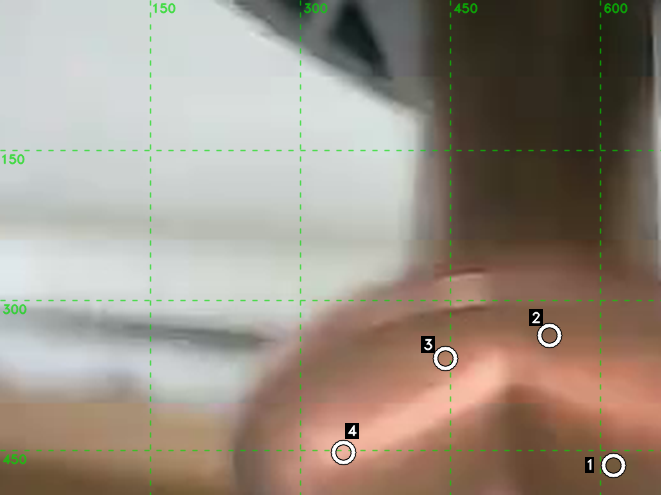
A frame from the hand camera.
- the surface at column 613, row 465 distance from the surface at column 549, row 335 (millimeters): 8
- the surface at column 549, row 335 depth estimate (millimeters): 70
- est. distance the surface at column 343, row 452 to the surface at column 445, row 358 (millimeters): 9
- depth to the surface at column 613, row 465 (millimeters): 68
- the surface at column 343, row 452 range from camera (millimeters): 73
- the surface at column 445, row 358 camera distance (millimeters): 71
